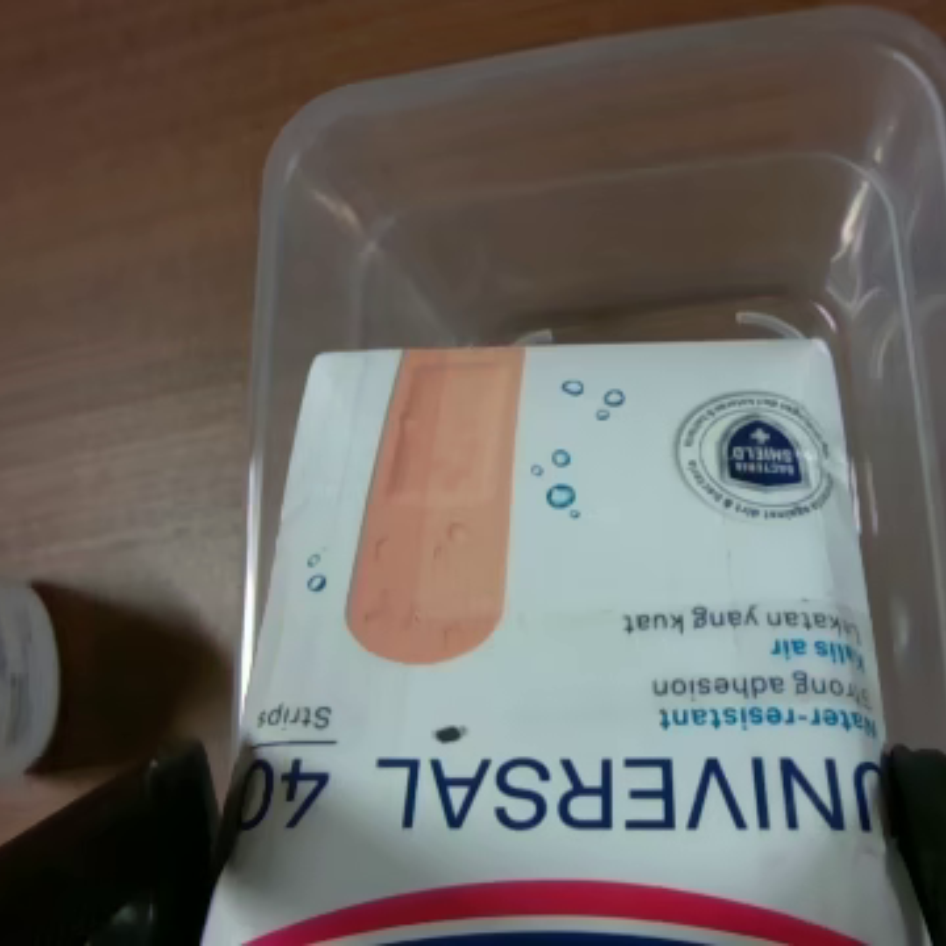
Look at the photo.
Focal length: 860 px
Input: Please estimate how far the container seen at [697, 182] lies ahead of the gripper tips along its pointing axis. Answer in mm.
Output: 136 mm
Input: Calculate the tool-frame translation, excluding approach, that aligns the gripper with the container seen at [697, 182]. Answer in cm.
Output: Right: 2.9 cm, up: 5.0 cm
